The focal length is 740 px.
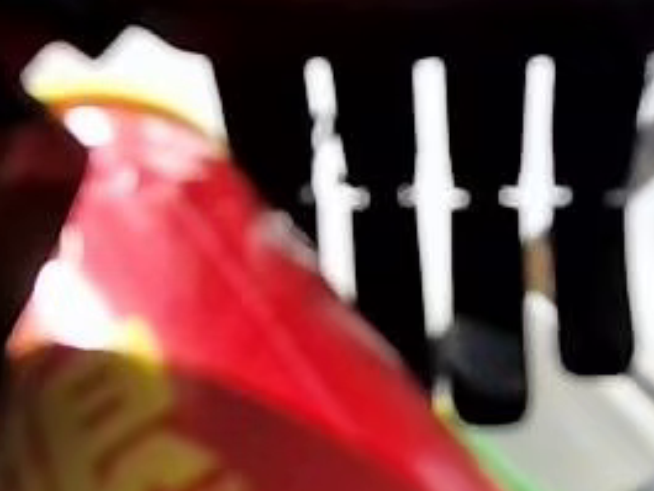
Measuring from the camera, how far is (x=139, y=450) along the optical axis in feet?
0.264

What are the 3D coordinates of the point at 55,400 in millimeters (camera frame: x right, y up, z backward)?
(-29, -17, -91)

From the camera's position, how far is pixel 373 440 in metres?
0.075

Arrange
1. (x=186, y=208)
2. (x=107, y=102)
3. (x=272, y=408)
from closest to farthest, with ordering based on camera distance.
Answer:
(x=272, y=408), (x=186, y=208), (x=107, y=102)

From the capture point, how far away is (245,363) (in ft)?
0.281

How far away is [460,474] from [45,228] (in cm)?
5.9

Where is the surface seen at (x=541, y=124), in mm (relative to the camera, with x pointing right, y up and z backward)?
(40, 23, -134)

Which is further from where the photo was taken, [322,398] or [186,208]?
[186,208]

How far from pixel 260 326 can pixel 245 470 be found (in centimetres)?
2.0

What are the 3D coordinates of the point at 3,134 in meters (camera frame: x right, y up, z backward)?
(-0.035, 0.012, -0.091)

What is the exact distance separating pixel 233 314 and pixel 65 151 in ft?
0.103

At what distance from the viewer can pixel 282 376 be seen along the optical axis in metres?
0.083

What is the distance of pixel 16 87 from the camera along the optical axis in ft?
0.295

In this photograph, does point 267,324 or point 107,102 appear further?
point 107,102

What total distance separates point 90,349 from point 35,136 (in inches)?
1.00

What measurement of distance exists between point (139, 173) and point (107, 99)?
0.036 meters

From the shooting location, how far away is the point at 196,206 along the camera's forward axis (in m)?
0.110

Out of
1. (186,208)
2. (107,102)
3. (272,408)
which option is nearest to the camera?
(272,408)

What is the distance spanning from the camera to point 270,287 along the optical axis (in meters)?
0.097

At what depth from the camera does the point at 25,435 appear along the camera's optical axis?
0.292ft

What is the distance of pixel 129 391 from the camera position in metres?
0.087

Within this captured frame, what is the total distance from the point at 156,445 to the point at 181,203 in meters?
0.040
